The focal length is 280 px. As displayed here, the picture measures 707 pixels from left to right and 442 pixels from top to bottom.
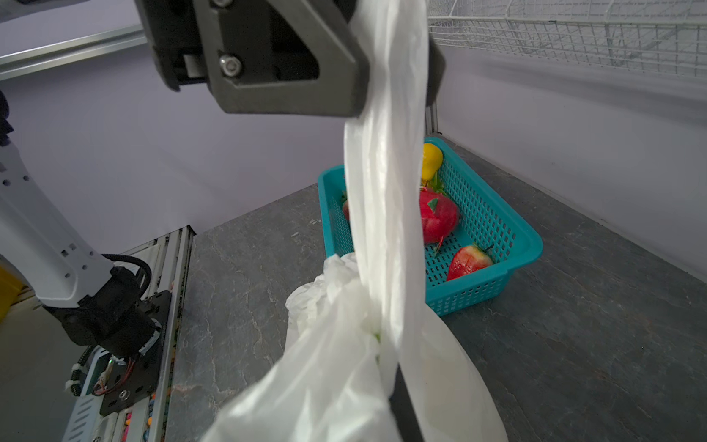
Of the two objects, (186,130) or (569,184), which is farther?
(186,130)

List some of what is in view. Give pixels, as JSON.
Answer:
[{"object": "small twisted knot", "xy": [366, 320]}]

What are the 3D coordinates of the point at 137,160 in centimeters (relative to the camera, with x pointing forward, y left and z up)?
(66.1, 46.5, 12.4)

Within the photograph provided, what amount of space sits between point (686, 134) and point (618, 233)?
173 millimetres

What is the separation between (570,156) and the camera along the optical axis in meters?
0.485

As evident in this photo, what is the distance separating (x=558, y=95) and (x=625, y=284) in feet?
1.014

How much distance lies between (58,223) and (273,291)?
285 millimetres

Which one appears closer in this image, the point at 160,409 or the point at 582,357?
the point at 582,357

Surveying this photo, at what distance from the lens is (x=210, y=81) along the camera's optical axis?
113 mm

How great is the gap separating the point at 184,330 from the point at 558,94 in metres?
0.756

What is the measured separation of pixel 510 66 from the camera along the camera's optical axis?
21.10 inches

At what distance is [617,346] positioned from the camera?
318 mm

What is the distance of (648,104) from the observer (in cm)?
35.2

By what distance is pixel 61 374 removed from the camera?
0.525 m

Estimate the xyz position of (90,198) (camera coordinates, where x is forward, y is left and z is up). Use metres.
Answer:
(0.669, 0.564, 0.047)

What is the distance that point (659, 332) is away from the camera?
0.314 m

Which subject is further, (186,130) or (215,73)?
(186,130)

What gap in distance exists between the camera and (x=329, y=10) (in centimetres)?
7.7
